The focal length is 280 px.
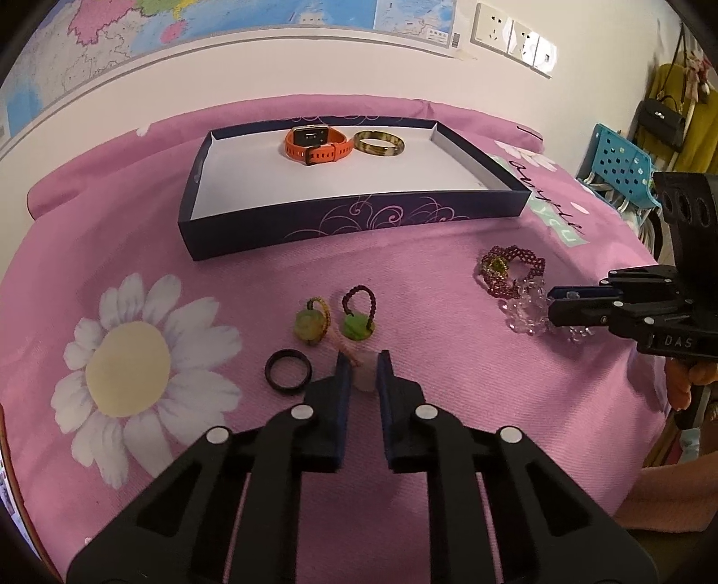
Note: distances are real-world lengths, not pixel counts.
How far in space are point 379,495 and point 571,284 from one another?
0.219m

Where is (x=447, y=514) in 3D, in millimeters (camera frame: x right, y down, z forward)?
(18, 48, 42)

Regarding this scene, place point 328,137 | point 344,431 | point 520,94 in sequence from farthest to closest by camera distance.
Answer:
point 520,94 > point 328,137 > point 344,431

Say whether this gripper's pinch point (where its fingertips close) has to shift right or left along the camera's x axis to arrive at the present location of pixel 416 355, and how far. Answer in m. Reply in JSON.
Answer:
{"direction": "right", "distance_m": 0.028}

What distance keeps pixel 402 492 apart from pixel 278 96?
43.4cm

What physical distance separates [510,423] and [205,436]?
0.135m

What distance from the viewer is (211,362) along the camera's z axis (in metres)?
0.119

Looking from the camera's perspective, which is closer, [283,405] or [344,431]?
[344,431]

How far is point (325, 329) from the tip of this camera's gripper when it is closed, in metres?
0.024

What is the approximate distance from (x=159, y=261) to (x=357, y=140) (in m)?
0.240

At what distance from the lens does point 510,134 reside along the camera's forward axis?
452 millimetres

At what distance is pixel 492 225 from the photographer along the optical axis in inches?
8.79

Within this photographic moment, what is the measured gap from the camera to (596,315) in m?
0.122

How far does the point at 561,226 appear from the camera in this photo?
251 millimetres

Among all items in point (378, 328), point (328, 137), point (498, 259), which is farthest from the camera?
point (328, 137)

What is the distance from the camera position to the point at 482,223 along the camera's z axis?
0.222 meters

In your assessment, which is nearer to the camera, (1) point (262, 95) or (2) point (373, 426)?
(2) point (373, 426)

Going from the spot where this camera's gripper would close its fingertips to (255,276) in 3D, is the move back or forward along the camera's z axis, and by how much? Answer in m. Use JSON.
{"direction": "forward", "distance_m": 0.026}

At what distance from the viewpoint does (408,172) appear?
0.858 feet

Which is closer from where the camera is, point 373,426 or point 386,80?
point 373,426

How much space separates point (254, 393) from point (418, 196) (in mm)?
159

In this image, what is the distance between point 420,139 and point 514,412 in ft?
1.147

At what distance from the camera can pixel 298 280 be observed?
15.9 cm

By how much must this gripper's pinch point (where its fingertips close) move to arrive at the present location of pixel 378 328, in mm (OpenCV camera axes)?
(9, -15, 15)

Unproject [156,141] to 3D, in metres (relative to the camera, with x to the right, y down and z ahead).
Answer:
(-0.277, -0.200, 0.254)

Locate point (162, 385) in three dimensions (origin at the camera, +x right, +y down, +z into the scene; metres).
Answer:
(-0.099, 0.048, 0.105)

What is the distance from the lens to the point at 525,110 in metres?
0.434
